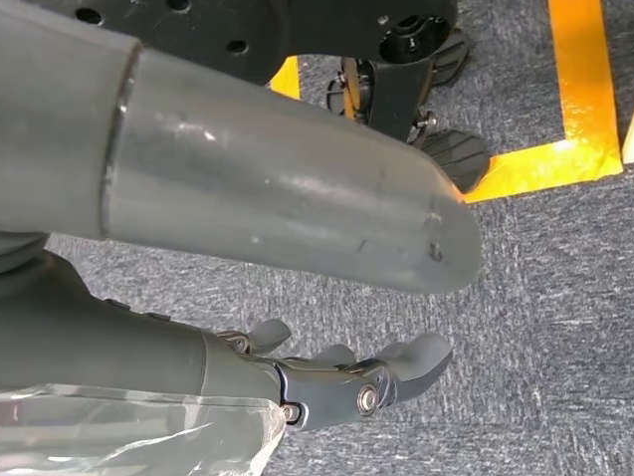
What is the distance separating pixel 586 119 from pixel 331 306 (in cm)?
44.8

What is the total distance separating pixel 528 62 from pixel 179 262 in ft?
2.387

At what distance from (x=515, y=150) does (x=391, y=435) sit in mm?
446

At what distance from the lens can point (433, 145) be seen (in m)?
0.636

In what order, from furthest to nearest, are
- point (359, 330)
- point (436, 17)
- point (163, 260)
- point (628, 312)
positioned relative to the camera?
point (163, 260) → point (359, 330) → point (628, 312) → point (436, 17)

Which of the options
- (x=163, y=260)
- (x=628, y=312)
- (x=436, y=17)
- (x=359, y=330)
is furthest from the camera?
(x=163, y=260)

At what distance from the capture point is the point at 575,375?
52.9 cm

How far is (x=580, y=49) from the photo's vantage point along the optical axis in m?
0.569

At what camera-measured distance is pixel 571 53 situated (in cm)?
57.4

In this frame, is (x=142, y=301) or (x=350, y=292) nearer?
(x=350, y=292)

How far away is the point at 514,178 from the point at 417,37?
370 millimetres

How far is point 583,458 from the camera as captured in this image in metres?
0.515

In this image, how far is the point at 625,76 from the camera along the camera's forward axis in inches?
21.07

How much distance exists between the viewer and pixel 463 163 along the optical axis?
611 millimetres

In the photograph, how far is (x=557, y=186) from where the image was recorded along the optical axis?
0.563 m

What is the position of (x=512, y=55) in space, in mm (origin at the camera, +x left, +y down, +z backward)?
(-279, -261, -619)

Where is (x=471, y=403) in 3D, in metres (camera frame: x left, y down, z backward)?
(-0.210, 0.225, -0.594)

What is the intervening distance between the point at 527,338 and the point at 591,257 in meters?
0.129

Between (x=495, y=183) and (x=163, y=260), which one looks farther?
(x=163, y=260)

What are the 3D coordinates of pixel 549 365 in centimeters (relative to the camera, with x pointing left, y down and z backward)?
(-29.3, 16.1, -54.6)

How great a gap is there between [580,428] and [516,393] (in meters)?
0.080

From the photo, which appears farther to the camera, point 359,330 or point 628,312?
point 359,330

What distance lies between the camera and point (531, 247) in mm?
572
